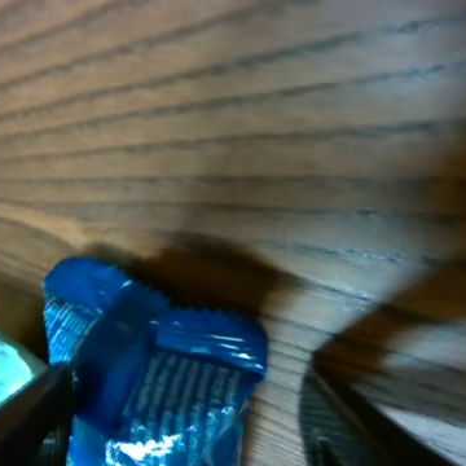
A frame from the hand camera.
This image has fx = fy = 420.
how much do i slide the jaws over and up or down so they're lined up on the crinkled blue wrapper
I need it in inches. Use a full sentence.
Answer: The in-plane displacement between the gripper axis and the crinkled blue wrapper amounts to 0.1 inches to the left and 0.3 inches up.
